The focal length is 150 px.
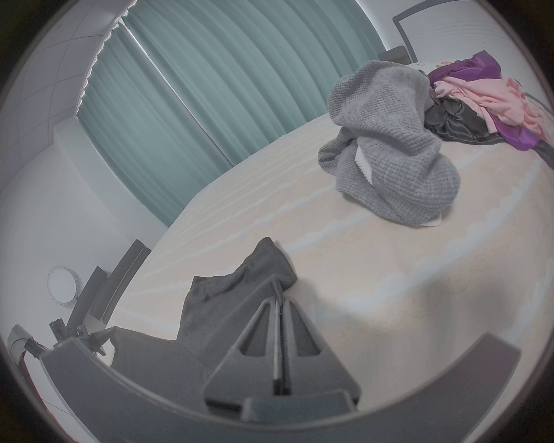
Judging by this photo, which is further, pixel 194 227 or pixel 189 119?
pixel 189 119

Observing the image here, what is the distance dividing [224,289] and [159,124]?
1797 mm

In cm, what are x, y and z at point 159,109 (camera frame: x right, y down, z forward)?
(-112.6, -107.8, 98.8)

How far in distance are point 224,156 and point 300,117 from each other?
765 millimetres

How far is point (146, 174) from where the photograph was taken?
1.483 metres

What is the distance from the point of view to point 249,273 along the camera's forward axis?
0.148 metres

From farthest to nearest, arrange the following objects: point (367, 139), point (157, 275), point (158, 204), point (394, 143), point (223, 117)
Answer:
1. point (158, 204)
2. point (223, 117)
3. point (157, 275)
4. point (367, 139)
5. point (394, 143)

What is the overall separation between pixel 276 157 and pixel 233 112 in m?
0.971

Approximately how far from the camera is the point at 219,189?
65.6 cm

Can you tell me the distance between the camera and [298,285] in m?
0.122

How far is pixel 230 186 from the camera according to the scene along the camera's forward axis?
55.3 centimetres

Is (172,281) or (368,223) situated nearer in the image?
(368,223)

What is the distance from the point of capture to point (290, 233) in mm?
176

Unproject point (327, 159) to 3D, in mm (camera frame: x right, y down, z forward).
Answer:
(85, -102, 231)

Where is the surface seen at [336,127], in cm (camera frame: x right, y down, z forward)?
(17.8, -27.7, 38.1)

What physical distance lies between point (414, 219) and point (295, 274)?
109 millimetres

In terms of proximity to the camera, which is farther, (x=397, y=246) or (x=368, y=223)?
(x=368, y=223)

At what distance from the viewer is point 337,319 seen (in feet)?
0.286

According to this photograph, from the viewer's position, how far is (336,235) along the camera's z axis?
13.8 cm

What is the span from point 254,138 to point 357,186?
1.287 metres

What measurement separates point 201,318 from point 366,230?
194 millimetres

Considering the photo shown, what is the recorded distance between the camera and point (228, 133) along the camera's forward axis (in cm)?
115.9

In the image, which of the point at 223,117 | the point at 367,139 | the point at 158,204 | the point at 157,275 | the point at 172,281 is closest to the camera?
the point at 367,139
